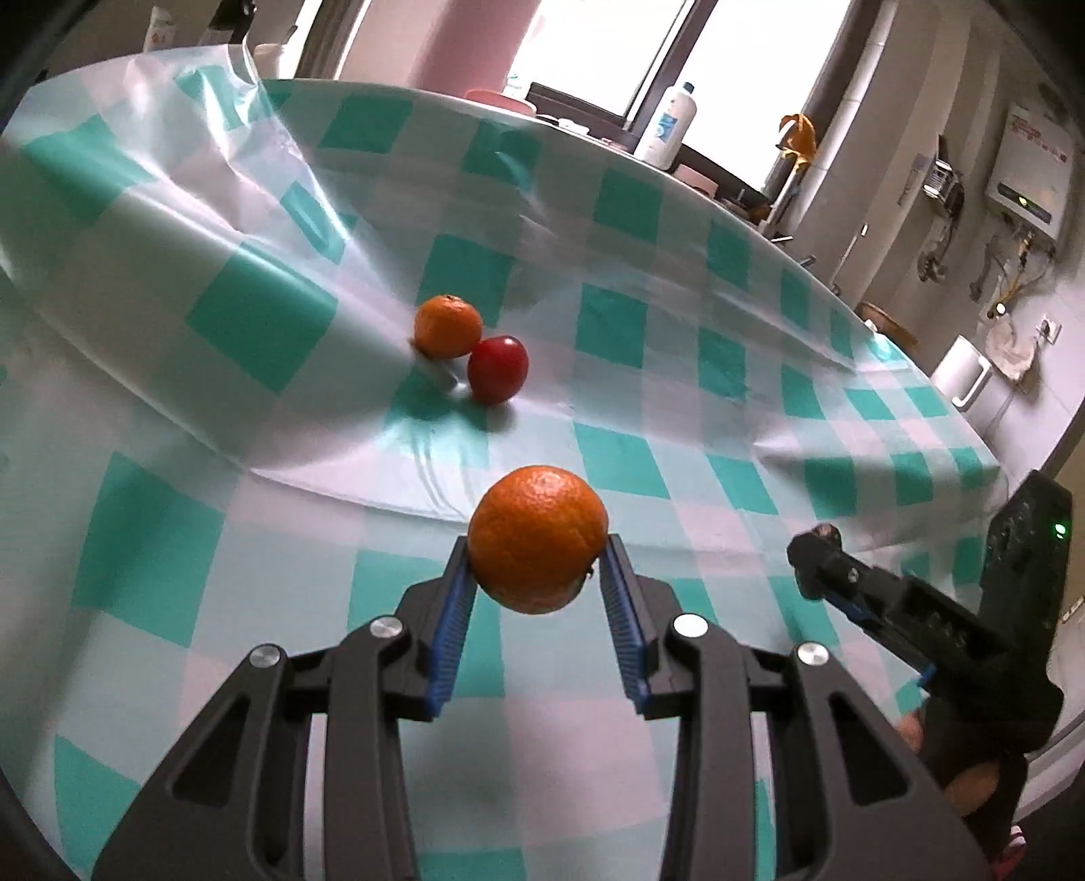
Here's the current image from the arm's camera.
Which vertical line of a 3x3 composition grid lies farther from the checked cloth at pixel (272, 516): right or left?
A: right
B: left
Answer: A
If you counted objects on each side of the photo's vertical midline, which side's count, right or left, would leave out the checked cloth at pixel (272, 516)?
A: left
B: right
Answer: B
